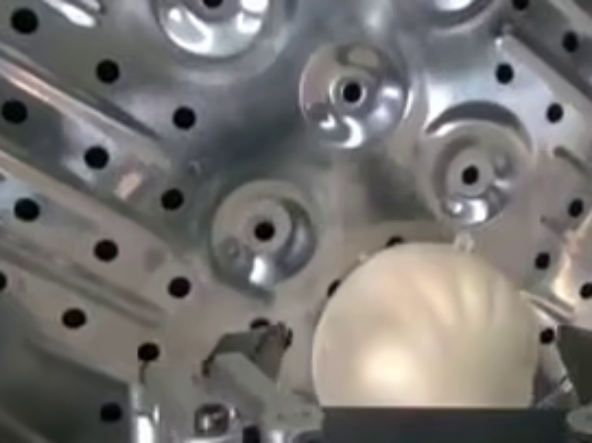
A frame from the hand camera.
Input: Where in the image do you see the perforated steel tray, and how far from the camera (in centimetres)?
Output: <339, 94>, 22cm
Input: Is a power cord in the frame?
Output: No
